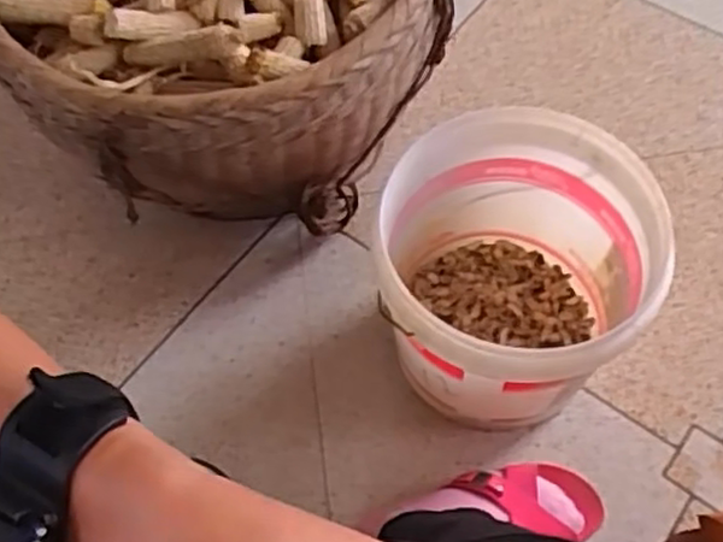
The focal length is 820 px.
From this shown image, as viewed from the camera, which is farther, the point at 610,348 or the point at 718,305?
the point at 718,305

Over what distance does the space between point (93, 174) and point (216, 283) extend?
0.225 meters

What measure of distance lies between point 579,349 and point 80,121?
0.520m

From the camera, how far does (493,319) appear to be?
3.020 ft

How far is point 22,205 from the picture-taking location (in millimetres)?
1060

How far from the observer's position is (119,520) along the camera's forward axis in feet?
0.891

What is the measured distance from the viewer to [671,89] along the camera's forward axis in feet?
3.688

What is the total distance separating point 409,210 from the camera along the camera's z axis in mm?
856

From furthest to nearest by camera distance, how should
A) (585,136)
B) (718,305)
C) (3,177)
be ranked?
(3,177)
(718,305)
(585,136)

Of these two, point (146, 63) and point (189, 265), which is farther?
point (189, 265)

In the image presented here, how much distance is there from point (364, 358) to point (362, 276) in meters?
0.113

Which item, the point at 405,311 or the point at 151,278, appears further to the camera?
the point at 151,278

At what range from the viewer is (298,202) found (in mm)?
939

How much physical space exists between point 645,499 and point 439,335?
13.17 inches

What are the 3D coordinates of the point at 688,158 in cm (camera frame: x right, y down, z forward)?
(42.4, -14.6, 108.5)

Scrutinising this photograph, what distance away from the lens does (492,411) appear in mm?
838

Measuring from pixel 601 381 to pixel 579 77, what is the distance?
447mm

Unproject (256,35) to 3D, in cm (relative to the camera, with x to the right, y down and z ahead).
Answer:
(-11.0, -24.5, 85.5)

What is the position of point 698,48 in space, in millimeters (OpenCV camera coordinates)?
(469, -310, 1165)

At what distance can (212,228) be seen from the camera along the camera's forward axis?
104.0cm

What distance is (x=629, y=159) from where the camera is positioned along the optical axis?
782 millimetres

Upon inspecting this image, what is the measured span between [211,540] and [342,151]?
2.224 feet

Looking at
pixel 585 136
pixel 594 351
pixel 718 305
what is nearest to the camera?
pixel 594 351
